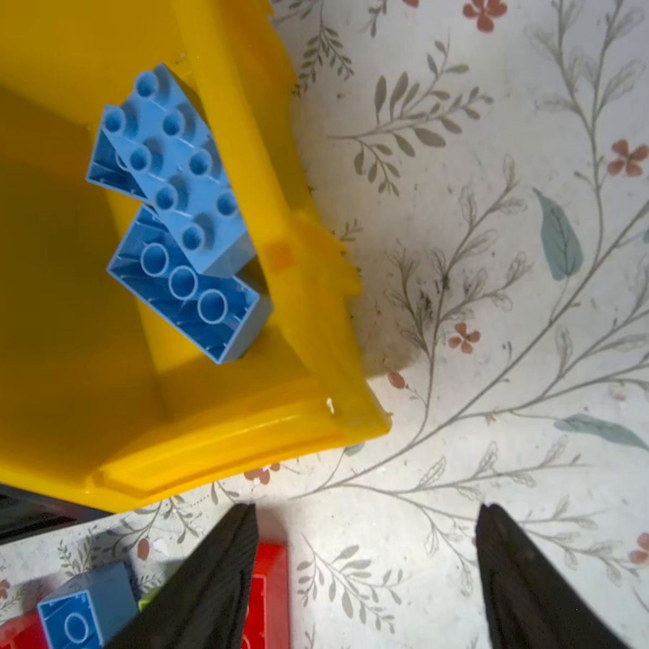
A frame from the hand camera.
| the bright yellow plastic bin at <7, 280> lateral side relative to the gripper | Left. |
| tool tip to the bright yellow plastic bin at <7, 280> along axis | 6 centimeters. |
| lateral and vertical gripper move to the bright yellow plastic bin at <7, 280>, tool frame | Left by 13 centimeters, up by 4 centimeters. |
